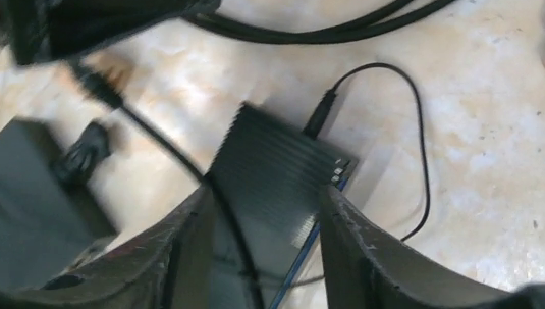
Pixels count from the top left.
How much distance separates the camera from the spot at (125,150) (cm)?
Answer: I'd say 28.6 centimetres.
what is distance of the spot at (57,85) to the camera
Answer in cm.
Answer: Around 30.5 centimetres.
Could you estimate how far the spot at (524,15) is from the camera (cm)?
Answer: 21.7 centimetres from the camera.
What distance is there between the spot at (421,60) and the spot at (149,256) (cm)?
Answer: Roughly 19.0 centimetres.
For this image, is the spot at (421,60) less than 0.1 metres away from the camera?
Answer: No
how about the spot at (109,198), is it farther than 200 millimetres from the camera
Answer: Yes
